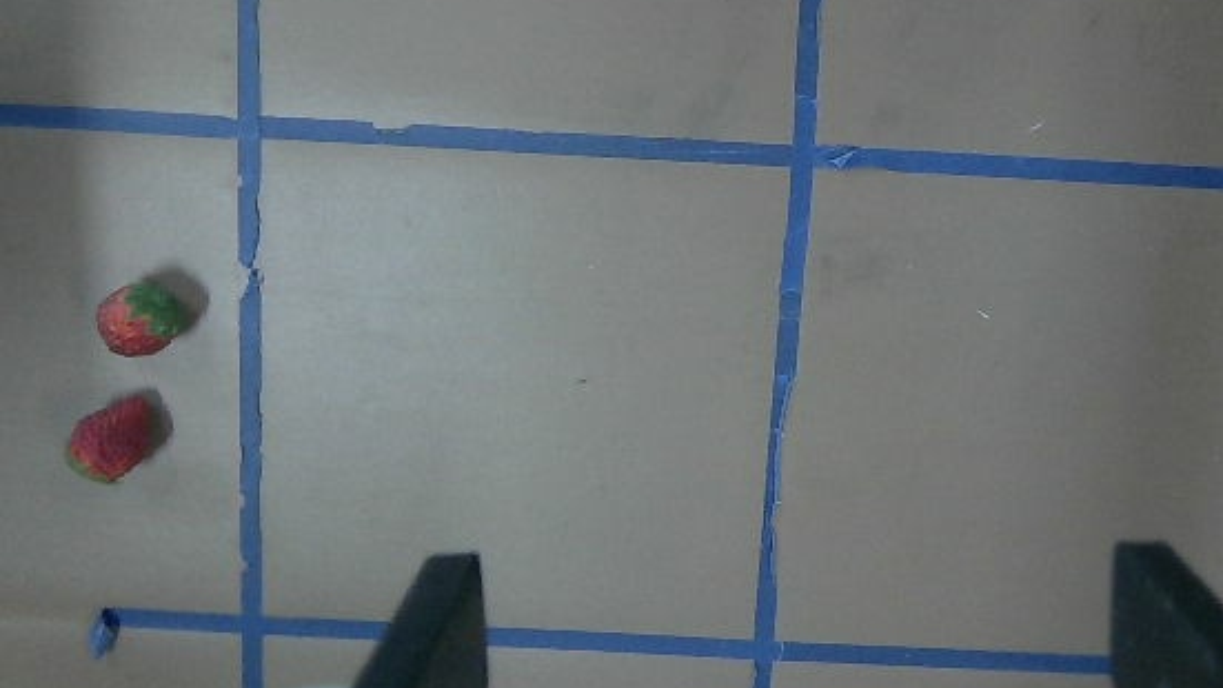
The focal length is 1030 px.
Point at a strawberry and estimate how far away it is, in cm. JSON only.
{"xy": [140, 318], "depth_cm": 43.7}
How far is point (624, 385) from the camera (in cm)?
47.2
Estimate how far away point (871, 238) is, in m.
0.46
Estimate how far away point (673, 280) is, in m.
0.47
